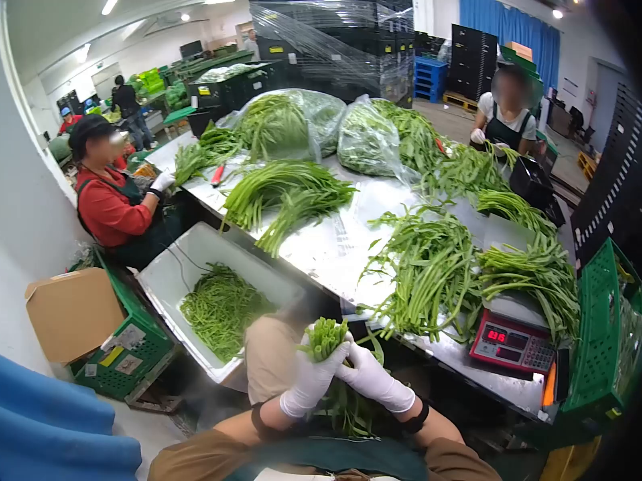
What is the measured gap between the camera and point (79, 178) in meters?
0.63

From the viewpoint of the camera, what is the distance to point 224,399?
91.3 cm

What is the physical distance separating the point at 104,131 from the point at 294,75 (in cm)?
138.5

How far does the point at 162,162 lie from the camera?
1.21m

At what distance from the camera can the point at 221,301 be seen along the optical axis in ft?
3.66

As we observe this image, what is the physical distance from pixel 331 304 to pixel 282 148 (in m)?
0.68

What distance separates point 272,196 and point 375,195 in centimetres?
35.1

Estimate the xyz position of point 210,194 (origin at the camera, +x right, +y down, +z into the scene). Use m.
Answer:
(-0.448, -0.188, 0.920)

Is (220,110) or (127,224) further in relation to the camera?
(220,110)

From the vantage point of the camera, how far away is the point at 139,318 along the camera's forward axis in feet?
2.16

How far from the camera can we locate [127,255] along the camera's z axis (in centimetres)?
96.2

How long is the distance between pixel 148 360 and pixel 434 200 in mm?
1281

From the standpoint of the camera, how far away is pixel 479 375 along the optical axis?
436mm

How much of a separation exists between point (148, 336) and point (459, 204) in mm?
1264

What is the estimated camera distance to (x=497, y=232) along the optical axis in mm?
754

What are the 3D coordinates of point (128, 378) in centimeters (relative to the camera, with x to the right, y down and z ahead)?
(-73.3, 55.7, 63.0)

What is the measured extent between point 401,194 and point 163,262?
3.435 feet

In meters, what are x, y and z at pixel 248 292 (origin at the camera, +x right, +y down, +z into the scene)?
(-0.352, 0.260, 1.162)

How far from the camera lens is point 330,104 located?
979 millimetres
